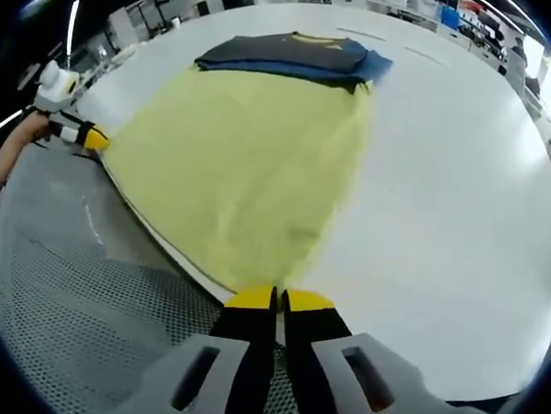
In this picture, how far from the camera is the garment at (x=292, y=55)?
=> Approximately 252mm.
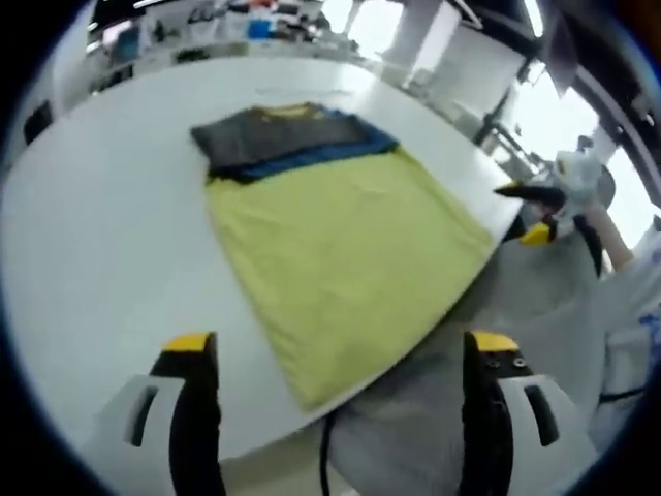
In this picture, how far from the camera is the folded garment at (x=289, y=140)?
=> Approximately 300mm.
